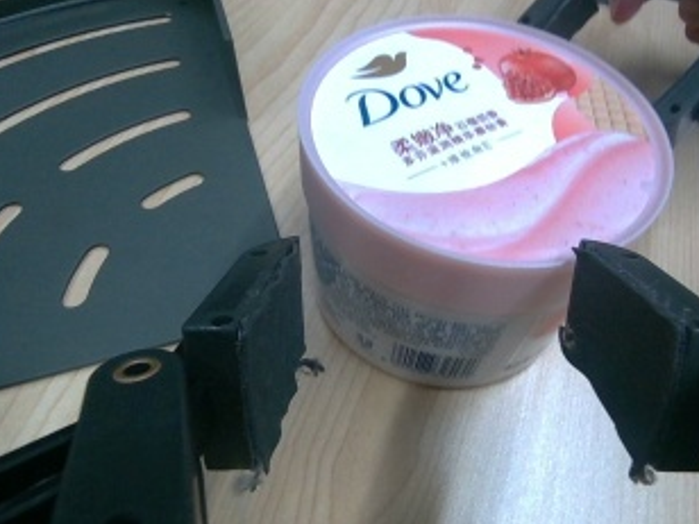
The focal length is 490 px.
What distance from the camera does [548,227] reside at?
0.100 metres

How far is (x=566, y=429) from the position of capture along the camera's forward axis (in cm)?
14.7

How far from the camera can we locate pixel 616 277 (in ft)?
0.261

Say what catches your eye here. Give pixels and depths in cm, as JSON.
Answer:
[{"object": "tub", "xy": [479, 180], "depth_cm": 11.0}]

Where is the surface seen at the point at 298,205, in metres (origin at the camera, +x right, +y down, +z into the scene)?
(-0.020, -0.023, 0.199)

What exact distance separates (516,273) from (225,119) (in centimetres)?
16.6

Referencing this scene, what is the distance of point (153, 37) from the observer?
257 mm

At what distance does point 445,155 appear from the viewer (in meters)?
0.114

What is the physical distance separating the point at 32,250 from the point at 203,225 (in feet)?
0.188

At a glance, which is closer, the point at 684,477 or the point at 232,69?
the point at 684,477

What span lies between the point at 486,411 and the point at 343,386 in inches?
1.78

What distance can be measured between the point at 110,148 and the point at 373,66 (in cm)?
13.1

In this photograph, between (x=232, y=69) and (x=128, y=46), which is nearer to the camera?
(x=232, y=69)

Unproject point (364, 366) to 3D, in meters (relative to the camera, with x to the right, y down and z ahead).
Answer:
(0.005, 0.034, 0.159)

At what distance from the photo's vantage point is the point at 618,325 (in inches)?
3.12

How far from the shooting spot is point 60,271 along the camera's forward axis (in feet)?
0.581

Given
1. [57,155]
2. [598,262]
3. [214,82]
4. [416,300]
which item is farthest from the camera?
[214,82]

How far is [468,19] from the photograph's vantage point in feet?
0.491
